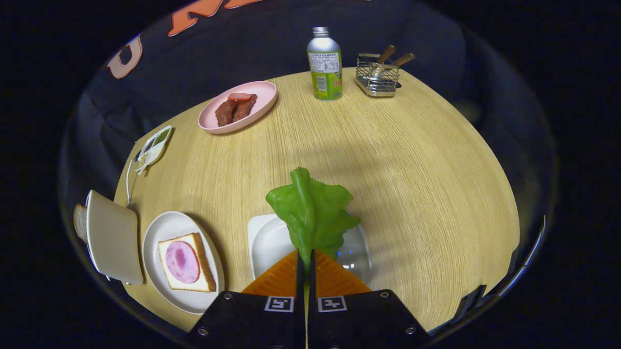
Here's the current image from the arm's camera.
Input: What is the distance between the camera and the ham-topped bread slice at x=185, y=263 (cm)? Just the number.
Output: 15.7
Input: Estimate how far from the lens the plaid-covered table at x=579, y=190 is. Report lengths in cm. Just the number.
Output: Plaid-covered table not found
